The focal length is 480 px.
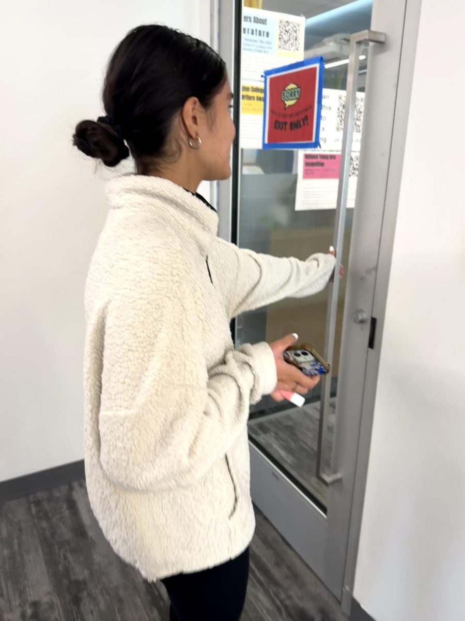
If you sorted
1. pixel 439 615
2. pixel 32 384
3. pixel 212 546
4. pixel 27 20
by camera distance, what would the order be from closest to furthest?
pixel 212 546, pixel 439 615, pixel 27 20, pixel 32 384

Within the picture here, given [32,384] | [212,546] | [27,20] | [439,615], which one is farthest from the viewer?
[32,384]

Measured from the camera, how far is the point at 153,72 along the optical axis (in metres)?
0.80

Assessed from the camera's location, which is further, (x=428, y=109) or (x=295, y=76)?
(x=295, y=76)

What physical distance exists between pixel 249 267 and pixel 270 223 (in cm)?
69

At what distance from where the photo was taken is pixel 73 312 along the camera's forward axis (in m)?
2.11

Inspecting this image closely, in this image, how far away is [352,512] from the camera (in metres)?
1.50

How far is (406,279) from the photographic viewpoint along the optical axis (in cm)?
118

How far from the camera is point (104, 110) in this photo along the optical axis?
91cm

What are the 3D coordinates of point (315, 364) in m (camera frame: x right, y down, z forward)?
(0.16, 0.11, 0.94)

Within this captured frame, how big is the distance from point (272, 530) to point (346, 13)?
187 cm

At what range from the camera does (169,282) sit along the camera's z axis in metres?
0.73

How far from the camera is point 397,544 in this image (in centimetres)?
133

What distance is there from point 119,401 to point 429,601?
1057 mm

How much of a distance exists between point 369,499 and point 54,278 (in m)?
1.49

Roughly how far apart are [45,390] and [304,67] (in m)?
1.65

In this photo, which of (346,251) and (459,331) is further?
(346,251)

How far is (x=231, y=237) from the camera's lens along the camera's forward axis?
207 centimetres

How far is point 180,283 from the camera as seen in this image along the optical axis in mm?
747

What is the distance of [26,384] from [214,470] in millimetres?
1456

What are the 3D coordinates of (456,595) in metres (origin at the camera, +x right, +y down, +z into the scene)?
(0.55, 0.69, 1.17)

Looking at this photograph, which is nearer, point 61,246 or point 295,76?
point 295,76

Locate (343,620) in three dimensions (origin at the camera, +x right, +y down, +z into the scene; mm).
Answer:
(366, 1021, 1584)
